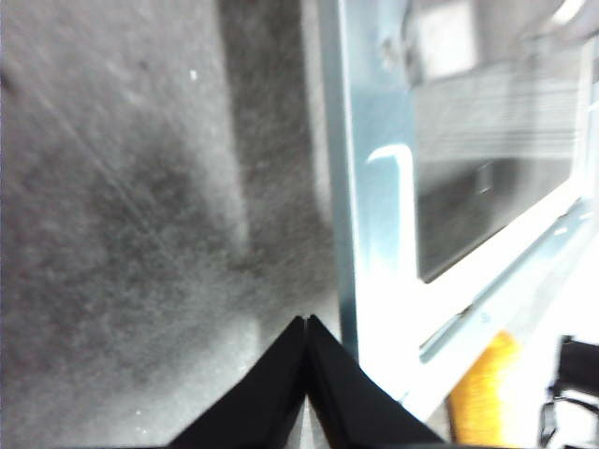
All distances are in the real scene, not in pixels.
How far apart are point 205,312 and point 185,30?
0.074 metres

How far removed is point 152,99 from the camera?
101 mm

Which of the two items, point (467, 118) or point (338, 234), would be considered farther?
point (467, 118)

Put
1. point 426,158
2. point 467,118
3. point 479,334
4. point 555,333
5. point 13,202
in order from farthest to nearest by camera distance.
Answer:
point 555,333, point 467,118, point 426,158, point 479,334, point 13,202

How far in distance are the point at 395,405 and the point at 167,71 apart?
0.291 ft

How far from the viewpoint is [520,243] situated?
209 mm

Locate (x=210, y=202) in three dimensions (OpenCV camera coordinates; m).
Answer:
(-0.026, -0.006, 0.116)

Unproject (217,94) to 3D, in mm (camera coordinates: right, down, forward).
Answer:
(-24, -35, 114)

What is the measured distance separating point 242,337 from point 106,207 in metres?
0.058

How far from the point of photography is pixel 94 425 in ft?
0.326

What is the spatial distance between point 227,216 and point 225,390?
52 mm

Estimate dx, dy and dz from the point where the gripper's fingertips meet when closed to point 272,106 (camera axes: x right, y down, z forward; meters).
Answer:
(-0.011, -0.066, 0.006)

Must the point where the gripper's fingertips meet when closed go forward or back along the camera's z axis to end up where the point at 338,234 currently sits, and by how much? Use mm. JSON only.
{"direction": "back", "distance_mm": 23}

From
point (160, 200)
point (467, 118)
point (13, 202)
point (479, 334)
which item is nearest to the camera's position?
point (13, 202)

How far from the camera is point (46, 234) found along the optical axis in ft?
0.287

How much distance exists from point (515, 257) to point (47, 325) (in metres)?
0.190

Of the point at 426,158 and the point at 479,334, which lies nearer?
the point at 479,334

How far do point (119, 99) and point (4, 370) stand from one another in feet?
0.200

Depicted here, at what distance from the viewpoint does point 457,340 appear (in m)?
0.148

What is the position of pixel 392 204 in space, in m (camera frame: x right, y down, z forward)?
(0.022, -0.005, 0.107)

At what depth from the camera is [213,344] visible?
12.2cm

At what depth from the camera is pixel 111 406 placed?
4.01 inches

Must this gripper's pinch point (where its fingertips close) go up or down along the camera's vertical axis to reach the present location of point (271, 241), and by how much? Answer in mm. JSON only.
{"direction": "up", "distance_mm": 24}

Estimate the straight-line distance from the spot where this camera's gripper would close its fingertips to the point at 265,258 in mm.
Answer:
26

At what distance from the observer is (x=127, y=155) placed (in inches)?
3.86

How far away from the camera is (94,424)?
0.099m

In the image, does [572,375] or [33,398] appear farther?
[572,375]
